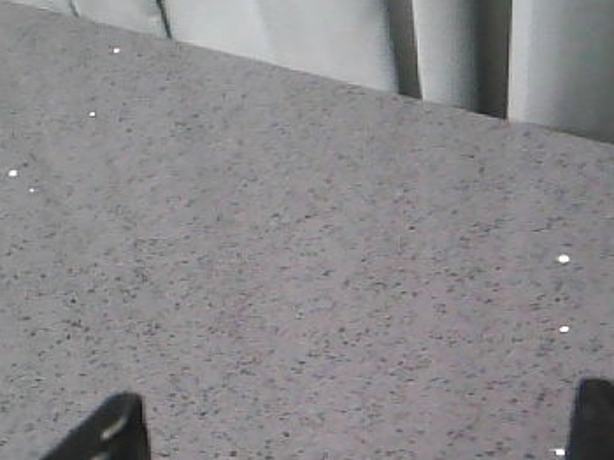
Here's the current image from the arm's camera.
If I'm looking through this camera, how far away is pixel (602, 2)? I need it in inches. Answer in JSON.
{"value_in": 19.2}

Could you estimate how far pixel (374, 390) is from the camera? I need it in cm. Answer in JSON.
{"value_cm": 40.4}

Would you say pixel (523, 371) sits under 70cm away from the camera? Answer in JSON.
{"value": true}

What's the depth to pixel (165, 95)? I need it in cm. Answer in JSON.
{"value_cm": 61.4}

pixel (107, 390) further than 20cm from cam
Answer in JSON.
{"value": true}

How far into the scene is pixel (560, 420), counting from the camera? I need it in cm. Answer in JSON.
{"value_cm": 37.8}

